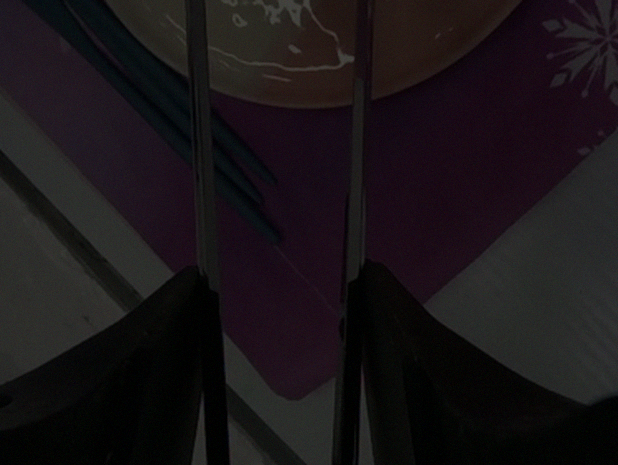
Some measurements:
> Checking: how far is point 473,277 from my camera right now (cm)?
26.3 cm
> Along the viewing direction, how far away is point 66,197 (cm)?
32.4 cm
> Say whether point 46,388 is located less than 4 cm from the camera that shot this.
nope
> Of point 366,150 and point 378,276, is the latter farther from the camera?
nope
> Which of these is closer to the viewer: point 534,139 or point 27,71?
point 534,139
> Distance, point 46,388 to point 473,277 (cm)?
20.8 cm
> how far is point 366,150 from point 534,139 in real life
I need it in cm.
6.2 cm
